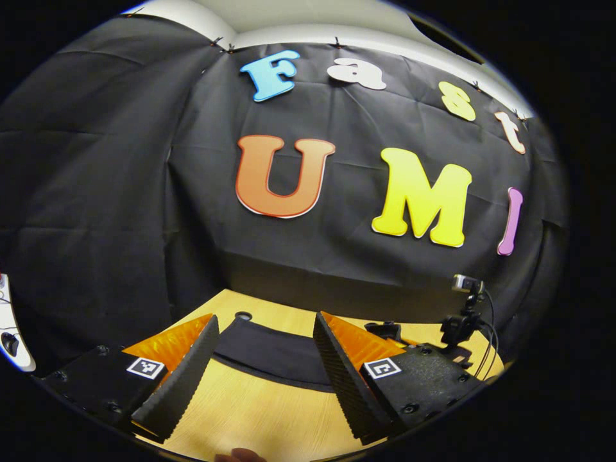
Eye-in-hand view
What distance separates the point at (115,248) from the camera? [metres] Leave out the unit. 0.456
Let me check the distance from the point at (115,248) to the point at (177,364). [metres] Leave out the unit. 0.695
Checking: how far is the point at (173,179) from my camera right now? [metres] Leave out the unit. 0.651
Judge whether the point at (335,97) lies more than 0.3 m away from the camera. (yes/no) yes
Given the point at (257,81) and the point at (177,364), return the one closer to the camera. point at (177,364)
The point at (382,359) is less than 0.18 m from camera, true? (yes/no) yes
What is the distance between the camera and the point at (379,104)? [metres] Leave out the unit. 0.603
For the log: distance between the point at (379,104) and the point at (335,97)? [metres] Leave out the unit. 0.168
